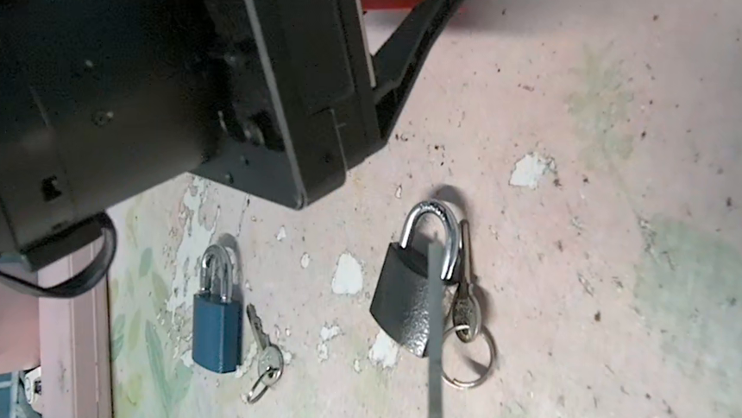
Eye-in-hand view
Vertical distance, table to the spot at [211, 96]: 0.099 meters
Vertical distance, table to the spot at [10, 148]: 0.136 meters
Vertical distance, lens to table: 0.160 meters
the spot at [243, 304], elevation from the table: 0.000 meters
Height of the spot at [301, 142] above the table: 0.089 meters
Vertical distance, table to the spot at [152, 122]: 0.111 meters
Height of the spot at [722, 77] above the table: 0.000 meters
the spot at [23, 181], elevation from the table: 0.134 meters
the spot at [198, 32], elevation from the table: 0.103 meters
